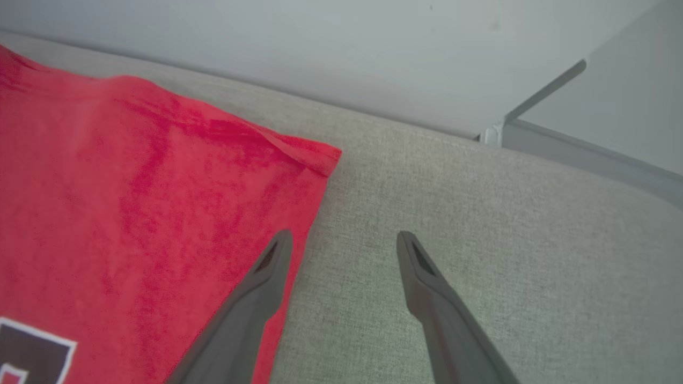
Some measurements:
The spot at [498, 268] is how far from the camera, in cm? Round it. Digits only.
19
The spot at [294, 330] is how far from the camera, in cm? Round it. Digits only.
15
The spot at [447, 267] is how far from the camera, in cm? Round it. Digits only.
18
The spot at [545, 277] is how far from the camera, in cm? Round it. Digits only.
19
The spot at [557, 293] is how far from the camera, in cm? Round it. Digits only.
19
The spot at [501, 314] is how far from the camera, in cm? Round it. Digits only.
18
